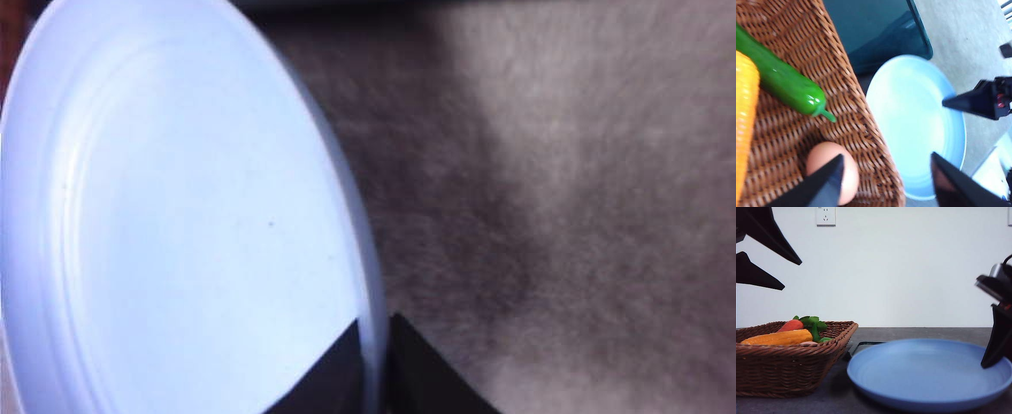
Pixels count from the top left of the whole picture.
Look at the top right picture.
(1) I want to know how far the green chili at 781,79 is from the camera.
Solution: 219 millimeters
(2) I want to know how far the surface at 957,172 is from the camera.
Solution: 100 millimeters
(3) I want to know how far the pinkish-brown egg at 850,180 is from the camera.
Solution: 217 millimeters
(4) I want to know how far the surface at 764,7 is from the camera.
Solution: 259 millimeters
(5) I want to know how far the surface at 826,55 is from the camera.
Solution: 242 millimeters
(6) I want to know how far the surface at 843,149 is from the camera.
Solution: 231 millimeters
